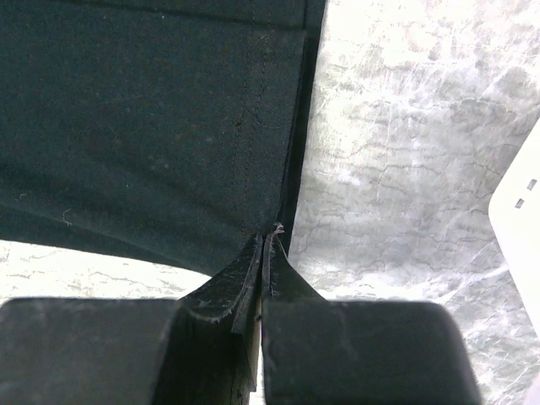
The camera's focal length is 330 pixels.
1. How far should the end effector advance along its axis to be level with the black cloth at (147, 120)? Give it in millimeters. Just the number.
44
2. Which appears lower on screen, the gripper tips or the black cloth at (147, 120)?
the gripper tips
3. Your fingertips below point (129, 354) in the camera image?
no
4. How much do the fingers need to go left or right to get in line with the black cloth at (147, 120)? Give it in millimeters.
left: 55
